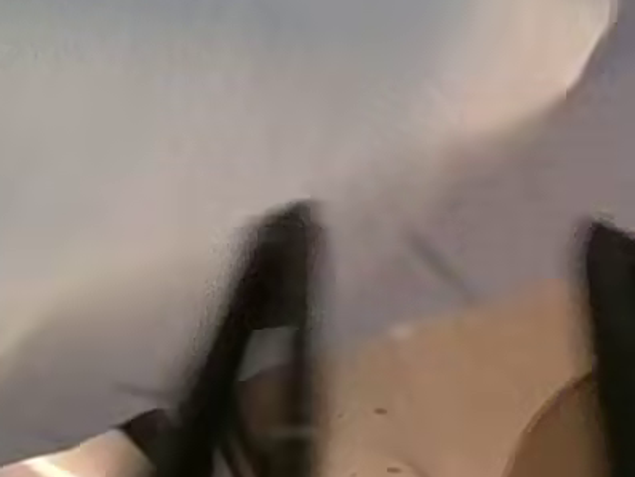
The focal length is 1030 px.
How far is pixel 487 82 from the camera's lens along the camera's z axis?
20.8cm

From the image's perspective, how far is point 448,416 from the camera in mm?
1058

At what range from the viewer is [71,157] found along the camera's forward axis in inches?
8.55

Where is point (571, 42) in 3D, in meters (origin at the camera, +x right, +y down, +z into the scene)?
(0.050, -0.039, 0.202)

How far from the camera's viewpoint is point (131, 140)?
217mm

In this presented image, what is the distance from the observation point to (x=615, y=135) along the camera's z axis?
0.26 meters

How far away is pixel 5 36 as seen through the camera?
20.3 cm

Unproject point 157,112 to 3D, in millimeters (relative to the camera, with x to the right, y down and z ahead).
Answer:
(-33, -26, 216)

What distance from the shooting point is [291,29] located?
209 millimetres

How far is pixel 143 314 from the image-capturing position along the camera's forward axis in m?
0.24

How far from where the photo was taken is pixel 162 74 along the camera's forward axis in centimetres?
21.4

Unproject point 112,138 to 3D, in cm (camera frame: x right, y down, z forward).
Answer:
(-4.2, -2.1, 21.7)
